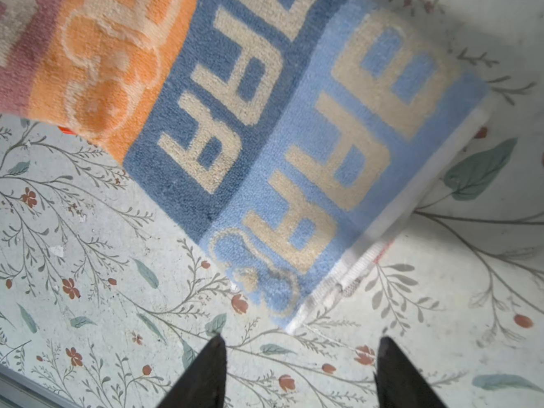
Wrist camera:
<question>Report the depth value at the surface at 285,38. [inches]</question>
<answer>4.5 inches.</answer>
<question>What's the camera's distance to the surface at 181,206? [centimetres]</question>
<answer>15.5 centimetres.</answer>
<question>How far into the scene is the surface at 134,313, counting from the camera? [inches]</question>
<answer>8.8 inches.</answer>
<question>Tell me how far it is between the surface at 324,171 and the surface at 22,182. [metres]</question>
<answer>0.245 metres.</answer>
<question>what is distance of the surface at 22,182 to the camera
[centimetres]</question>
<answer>23.8 centimetres.</answer>
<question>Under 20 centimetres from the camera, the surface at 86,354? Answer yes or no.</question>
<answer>No.</answer>
